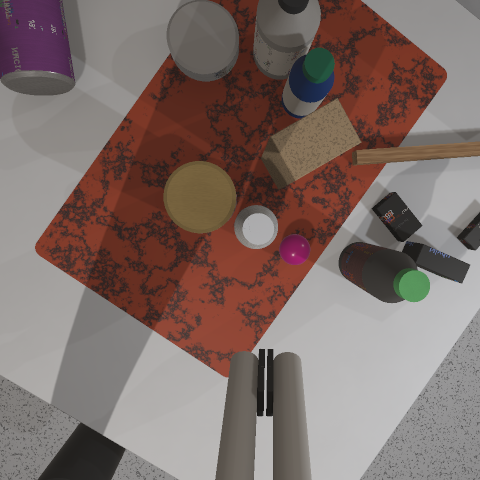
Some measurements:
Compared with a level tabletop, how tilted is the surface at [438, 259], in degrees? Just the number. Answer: 0
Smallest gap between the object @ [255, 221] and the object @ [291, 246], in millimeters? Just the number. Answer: 19
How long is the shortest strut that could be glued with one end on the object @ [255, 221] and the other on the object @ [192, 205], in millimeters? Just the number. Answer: 5
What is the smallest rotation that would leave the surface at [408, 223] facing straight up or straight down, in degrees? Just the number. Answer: 0
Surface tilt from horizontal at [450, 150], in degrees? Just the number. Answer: 1
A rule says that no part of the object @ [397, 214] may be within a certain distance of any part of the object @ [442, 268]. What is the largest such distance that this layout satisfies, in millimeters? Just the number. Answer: 8
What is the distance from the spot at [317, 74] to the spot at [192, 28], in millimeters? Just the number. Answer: 177
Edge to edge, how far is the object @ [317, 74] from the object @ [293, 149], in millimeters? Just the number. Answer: 18
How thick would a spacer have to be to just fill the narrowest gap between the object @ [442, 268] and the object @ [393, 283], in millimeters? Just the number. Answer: 27
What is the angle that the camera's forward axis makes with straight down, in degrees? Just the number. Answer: 4
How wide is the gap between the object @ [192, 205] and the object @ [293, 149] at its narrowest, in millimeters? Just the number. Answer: 49
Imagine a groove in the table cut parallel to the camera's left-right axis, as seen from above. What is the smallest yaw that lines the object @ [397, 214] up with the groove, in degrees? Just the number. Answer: 49
